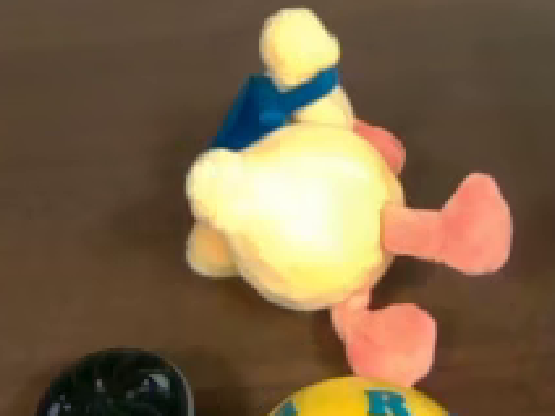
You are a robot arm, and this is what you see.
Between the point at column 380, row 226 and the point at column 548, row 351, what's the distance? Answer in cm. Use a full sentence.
The straight-line distance between the point at column 380, row 226 and the point at column 548, row 351 is 7.0 centimetres.
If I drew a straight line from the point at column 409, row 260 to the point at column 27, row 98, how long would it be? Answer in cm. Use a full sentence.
A straight line from the point at column 409, row 260 to the point at column 27, row 98 would be 23.2 centimetres long.
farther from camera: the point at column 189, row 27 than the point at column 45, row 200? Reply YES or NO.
YES
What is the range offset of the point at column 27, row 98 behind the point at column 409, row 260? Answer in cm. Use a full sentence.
The depth of the point at column 27, row 98 exceeds that of the point at column 409, row 260 by 11.2 centimetres.
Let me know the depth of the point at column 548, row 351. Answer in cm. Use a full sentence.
In camera coordinates, the point at column 548, row 351 has a depth of 30.4 centimetres.
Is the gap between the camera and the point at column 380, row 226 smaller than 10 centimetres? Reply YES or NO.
NO
